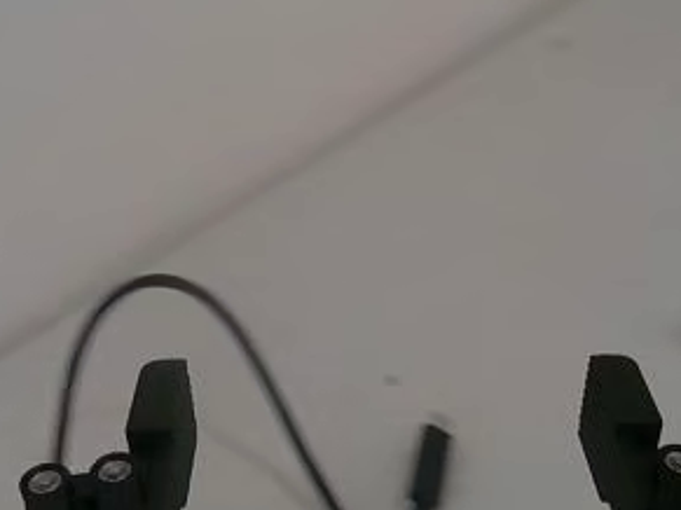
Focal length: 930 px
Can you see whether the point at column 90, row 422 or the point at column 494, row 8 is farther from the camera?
The point at column 494, row 8 sits farther back.
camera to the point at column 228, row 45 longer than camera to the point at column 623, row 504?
Yes.
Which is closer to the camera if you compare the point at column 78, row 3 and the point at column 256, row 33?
It's the point at column 78, row 3.
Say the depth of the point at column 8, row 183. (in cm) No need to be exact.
Roughly 44 cm from the viewpoint.
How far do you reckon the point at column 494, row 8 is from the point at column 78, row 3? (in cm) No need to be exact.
The distance is about 30 cm.
